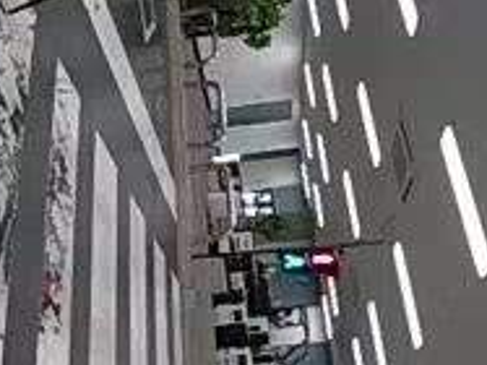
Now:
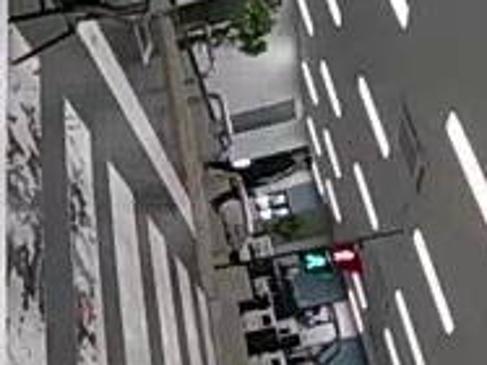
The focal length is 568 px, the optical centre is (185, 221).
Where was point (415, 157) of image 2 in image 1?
[405, 170]
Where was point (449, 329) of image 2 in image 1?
[417, 344]
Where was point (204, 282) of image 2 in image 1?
[180, 270]
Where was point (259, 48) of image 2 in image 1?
[263, 42]
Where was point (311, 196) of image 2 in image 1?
[297, 199]
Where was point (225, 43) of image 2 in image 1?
[229, 33]
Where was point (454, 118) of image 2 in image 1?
[449, 133]
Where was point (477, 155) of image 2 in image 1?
[468, 172]
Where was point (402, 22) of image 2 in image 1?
[410, 30]
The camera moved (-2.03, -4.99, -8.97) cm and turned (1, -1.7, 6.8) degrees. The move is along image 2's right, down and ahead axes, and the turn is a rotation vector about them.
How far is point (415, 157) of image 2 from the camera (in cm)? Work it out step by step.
Same point in image 1: (405, 170)
Lens distortion: small
Without the rotation = (405, 170) rotated by (-1, 1.7, -6.8) degrees = (417, 152)
Shift in y = 152 - 157 = -5 px, too small to triangulate
Estimated depth ~ 587.3 cm
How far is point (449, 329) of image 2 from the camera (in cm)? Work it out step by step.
Same point in image 1: (417, 344)
Lens distortion: small
Without the rotation = (417, 344) rotated by (-1, 1.7, -6.8) degrees = (452, 326)
Shift in x = 452 - 449 = 3 px, too small to triangulate
Estimated depth ~ 625.3 cm
